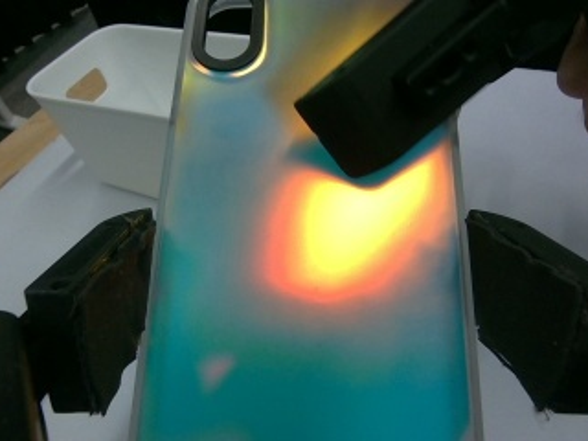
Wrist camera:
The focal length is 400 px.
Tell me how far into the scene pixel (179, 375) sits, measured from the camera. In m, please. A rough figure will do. 0.07 m
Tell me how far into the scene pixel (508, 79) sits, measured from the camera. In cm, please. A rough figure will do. 37 cm
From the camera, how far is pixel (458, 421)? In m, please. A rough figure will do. 0.07 m
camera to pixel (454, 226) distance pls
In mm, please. 85 mm
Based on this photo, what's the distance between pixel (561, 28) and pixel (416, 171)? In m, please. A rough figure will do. 0.04 m
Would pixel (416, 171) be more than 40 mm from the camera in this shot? yes
